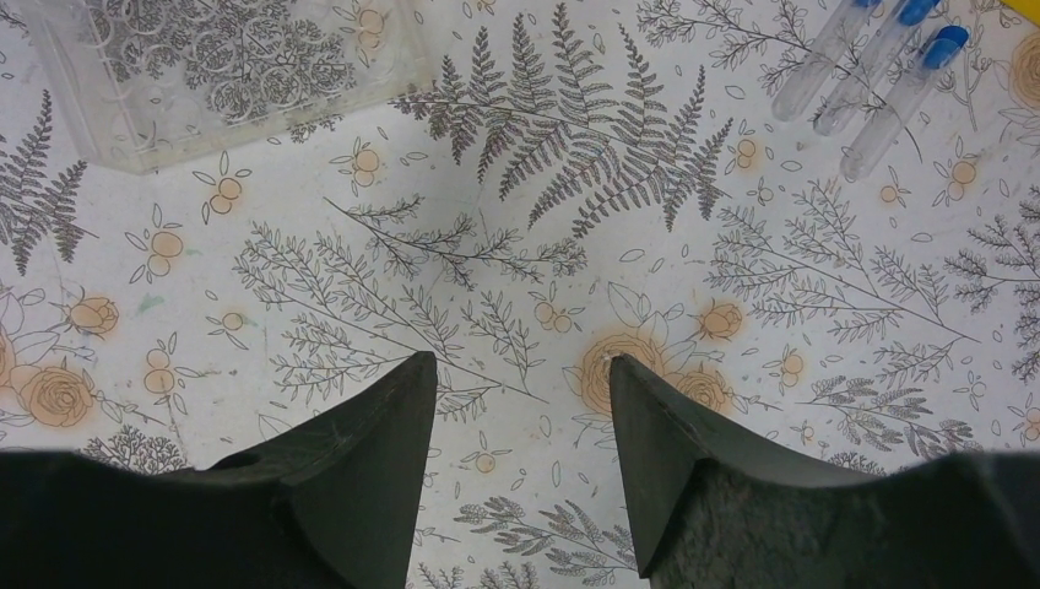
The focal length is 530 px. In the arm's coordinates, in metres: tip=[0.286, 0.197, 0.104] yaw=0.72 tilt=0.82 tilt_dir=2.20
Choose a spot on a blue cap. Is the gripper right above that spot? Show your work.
Blue cap: at (951, 39)
Where the gripper would land: (505, 327)
Offset right in the image ≈ 0.213 m
Offset up in the image ≈ 0.135 m
Image right, in the arm's axes = (cos(yaw), sin(yaw)) = (cos(0.72), sin(0.72)) = (0.752, 0.659)
Image up, in the arm's axes = (-sin(yaw), cos(yaw)) = (-0.659, 0.752)
Move = offset right × image right + offset up × image up = 0.213 × (0.752, 0.659) + 0.135 × (-0.659, 0.752) = (0.071, 0.242) m
Target = tip + move = (0.286, 0.197) + (0.071, 0.242) = (0.357, 0.439) m
Length of the move = √(0.071² + 0.242²) = 0.252 m
Lined up (within 0.02 m)? 0.252 ≥ 0.02, so no
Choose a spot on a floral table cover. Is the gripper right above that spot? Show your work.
Floral table cover: at (568, 214)
Where the gripper would land: (505, 327)
Offset right in the image ≈ 0.031 m
Offset up in the image ≈ 0.053 m
Image right, in the arm's axes = (cos(yaw), sin(yaw)) = (cos(0.72), sin(0.72)) = (0.752, 0.659)
Image up, in the arm's axes = (-sin(yaw), cos(yaw)) = (-0.659, 0.752)
Move = offset right × image right + offset up × image up = 0.031 × (0.752, 0.659) + 0.053 × (-0.659, 0.752) = (-0.012, 0.060) m
Target = tip + move = (0.286, 0.197) + (-0.012, 0.060) = (0.274, 0.257) m
Length of the move = √((-0.012)² + 0.060²) = 0.061 m
Lined up (within 0.02 m)? 0.061 ≥ 0.02, so no
